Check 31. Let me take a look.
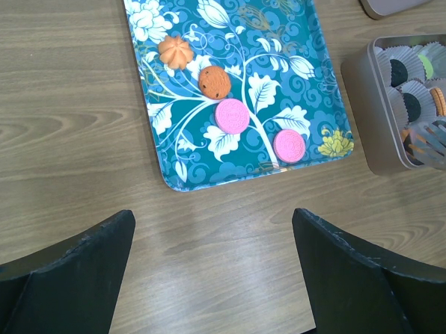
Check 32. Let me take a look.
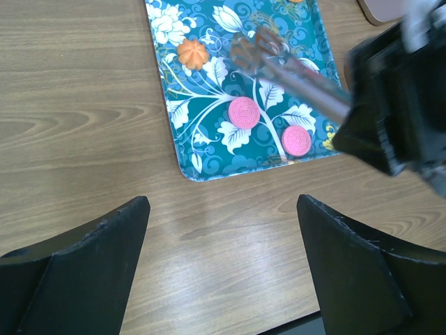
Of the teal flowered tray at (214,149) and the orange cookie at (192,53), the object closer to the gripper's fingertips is the teal flowered tray.
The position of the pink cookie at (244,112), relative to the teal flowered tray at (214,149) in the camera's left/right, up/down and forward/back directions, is 39 mm right, 51 mm up and 16 mm forward.
